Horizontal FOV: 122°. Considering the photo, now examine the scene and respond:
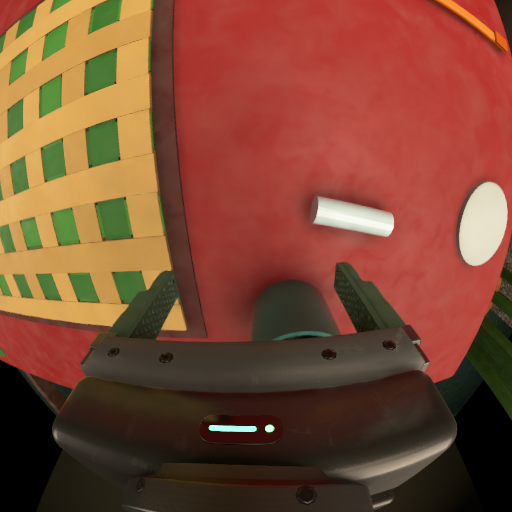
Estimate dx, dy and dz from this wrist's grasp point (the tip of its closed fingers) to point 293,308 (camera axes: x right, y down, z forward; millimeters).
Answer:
(33, 29, 39)

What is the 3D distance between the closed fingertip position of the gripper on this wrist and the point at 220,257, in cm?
9.3

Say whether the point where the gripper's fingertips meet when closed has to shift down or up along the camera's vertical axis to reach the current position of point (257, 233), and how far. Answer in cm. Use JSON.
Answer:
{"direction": "up", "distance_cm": 3.8}

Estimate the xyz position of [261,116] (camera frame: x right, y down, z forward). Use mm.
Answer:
(5, -126, 193)

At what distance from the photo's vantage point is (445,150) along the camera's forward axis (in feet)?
0.637

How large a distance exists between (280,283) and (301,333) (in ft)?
0.270

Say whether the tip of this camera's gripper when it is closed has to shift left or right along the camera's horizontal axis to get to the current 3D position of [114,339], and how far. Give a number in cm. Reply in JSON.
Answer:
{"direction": "left", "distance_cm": 5.1}

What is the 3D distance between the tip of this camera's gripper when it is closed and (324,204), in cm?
9.5

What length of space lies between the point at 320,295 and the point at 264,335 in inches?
3.30

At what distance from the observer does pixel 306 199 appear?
223 millimetres

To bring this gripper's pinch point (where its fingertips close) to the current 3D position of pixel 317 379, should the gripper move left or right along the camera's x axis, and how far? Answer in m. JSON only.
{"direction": "right", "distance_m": 0.017}

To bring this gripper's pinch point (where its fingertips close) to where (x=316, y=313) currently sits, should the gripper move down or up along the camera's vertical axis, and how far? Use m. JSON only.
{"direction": "down", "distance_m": 0.033}

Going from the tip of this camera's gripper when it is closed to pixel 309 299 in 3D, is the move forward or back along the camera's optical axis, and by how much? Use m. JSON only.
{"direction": "forward", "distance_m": 0.054}

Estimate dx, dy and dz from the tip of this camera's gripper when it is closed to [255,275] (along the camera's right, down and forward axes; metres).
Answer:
(0.000, 0.005, 0.092)

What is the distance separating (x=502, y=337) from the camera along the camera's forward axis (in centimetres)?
62.1

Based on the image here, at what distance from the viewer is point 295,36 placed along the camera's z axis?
0.159m

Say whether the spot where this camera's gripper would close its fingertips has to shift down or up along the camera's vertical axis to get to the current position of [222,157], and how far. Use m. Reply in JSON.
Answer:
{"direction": "up", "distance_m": 0.107}

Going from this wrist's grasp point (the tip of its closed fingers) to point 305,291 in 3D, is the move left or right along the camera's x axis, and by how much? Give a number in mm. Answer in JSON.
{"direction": "right", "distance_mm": 49}

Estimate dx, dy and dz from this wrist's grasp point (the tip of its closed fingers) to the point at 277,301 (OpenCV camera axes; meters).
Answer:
(0.021, 0.026, 0.056)

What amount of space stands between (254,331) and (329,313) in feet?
0.234
